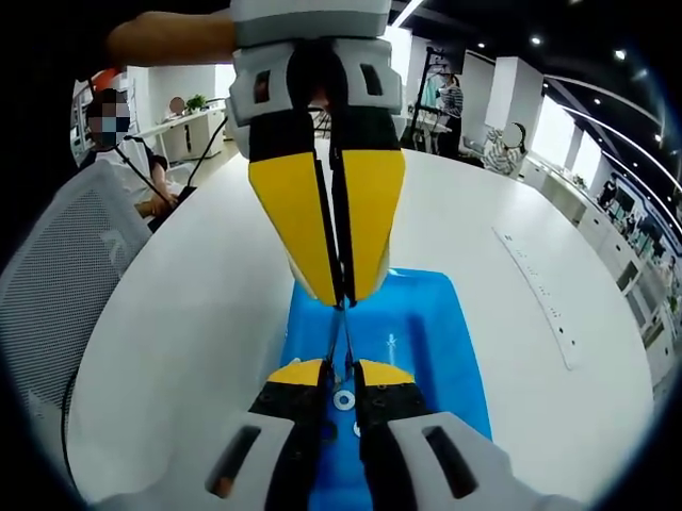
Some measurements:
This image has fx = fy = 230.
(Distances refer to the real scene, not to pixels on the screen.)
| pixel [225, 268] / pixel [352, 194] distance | 0.21m |
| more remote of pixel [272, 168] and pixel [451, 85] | pixel [451, 85] |
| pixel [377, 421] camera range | 0.06m |
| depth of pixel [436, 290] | 0.17m |
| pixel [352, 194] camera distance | 0.07m |
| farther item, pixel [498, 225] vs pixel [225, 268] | pixel [498, 225] |
